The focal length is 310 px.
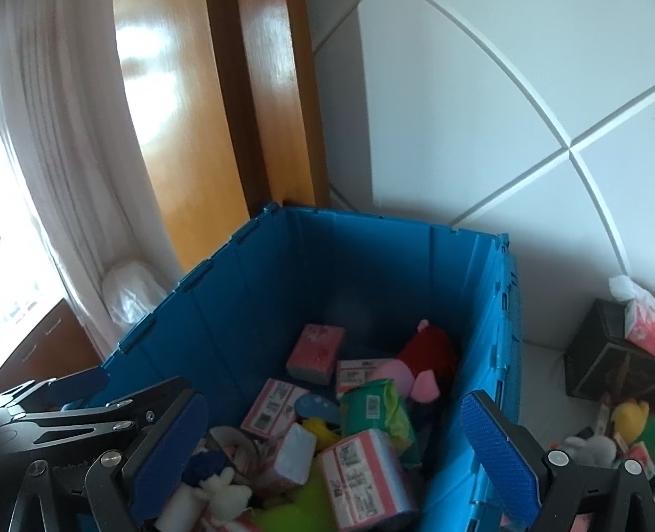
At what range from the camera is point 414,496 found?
282 mm

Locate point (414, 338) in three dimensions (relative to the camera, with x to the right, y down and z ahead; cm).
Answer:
(14.5, 11.8, 49.2)

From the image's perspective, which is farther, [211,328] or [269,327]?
[269,327]

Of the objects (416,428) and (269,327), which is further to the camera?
(269,327)

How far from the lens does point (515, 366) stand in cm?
23.3

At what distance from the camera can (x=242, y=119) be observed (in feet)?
1.546

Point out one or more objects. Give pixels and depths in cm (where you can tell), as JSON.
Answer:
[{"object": "tiled wall", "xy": [516, 136], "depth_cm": 39.6}, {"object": "blue container", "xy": [490, 339]}]

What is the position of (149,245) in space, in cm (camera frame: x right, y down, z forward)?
(-70.4, -10.0, 108.5)

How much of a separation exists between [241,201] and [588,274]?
0.659 meters

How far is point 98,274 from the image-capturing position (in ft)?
3.296

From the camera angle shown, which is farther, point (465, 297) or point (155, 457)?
point (465, 297)

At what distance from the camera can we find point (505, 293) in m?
0.291

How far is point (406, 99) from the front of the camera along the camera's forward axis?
447 mm

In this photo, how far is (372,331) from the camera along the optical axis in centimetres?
58.3

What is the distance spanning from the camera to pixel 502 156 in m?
0.427

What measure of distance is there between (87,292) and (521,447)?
1256 millimetres

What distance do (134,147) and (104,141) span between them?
212mm

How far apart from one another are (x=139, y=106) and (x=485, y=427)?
2.322 ft
